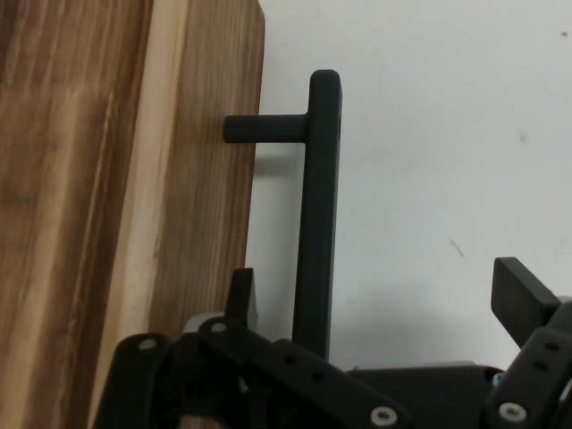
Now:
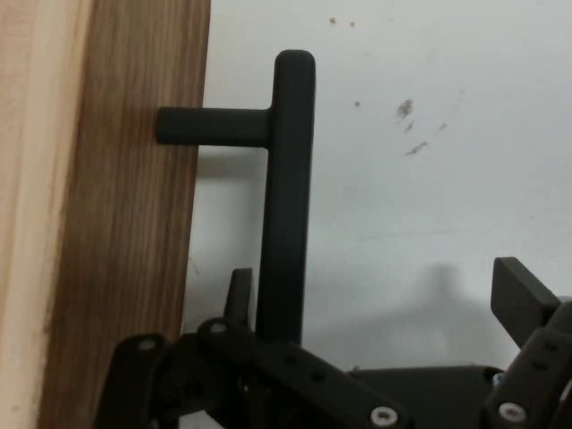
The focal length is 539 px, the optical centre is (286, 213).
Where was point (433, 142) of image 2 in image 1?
out of view
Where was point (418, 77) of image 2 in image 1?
out of view
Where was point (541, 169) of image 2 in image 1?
out of view
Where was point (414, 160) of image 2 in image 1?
out of view
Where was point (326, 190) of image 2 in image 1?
out of view
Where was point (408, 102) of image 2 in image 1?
out of view
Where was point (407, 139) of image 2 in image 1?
out of view
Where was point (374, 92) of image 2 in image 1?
out of view
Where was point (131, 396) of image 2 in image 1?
on the gripper
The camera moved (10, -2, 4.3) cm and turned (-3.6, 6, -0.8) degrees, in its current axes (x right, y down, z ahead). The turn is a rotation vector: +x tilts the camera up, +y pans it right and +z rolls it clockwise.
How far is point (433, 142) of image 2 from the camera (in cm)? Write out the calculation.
Same point in image 1: out of view, so can't triangulate
Depth ≈ 24.0 cm
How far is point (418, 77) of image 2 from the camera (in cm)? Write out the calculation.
Same point in image 1: out of view, so can't triangulate
Depth ≈ 24.7 cm
